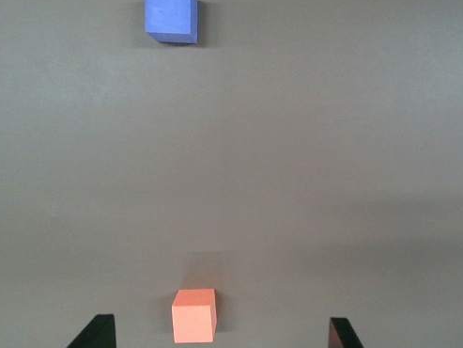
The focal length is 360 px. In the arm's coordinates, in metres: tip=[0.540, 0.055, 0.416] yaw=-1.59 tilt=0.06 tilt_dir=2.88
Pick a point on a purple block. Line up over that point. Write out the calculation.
Purple block: at (169, 12)
Spot straight below the gripper: (243, 183)
Gap right in the image ≈ -0.092 m
Gap up in the image ≈ 0.237 m
Image right, in the arm's axes = (cos(yaw), sin(yaw)) = (cos(-1.59), sin(-1.59)) = (-0.019, -1.000)
Image up, in the arm's axes = (-sin(yaw), cos(yaw)) = (1.000, -0.019)
Move = gap right × image right + gap up × image up = -0.092 × (-0.019, -1.000) + 0.237 × (1.000, -0.019) = (0.239, 0.087) m
New position = tip + move = (0.540, 0.055) + (0.239, 0.087) = (0.779, 0.142) m
Length of the move = √(0.239² + 0.087²) = 0.254 m
Lined up already (within 0.02 m)? 0.254 ≥ 0.02, so no
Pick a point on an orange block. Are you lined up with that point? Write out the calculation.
Orange block: at (195, 315)
Spot straight below the gripper: (243, 183)
Gap right in the image ≈ -0.076 m
Gap up in the image ≈ -0.198 m
Image right, in the arm's axes = (cos(yaw), sin(yaw)) = (cos(-1.59), sin(-1.59)) = (-0.019, -1.000)
Image up, in the arm's axes = (-sin(yaw), cos(yaw)) = (1.000, -0.019)
Move = gap right × image right + gap up × image up = -0.076 × (-0.019, -1.000) + (-0.198) × (1.000, -0.019) = (-0.197, 0.080) m
New position = tip + move = (0.540, 0.055) + (-0.197, 0.080) = (0.343, 0.135) m
Length of the move = √((-0.197)² + 0.080²) = 0.213 m
Lined up (within 0.02 m)? 0.213 ≥ 0.02, so no
